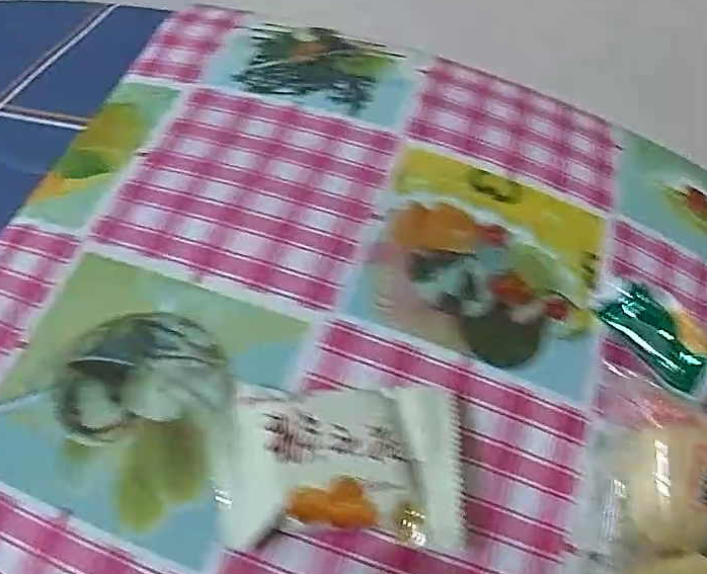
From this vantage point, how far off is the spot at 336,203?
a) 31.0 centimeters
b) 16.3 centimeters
a)
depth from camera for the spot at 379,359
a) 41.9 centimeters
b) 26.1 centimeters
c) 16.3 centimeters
b)
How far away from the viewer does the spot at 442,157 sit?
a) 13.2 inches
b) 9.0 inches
a)
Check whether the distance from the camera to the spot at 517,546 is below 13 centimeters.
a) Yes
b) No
b)
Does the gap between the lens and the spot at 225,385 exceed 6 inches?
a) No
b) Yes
b)
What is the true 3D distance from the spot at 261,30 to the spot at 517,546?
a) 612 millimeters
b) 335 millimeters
b)
